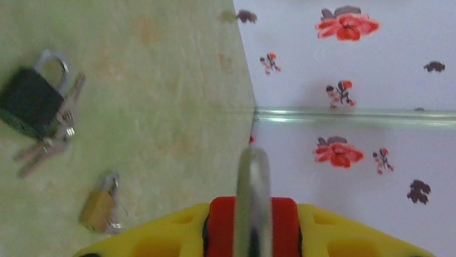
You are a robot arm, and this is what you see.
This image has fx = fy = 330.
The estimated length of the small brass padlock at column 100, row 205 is 4.6cm.
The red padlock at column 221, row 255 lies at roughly 6.6cm from the camera.
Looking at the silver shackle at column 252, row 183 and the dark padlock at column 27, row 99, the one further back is the dark padlock.
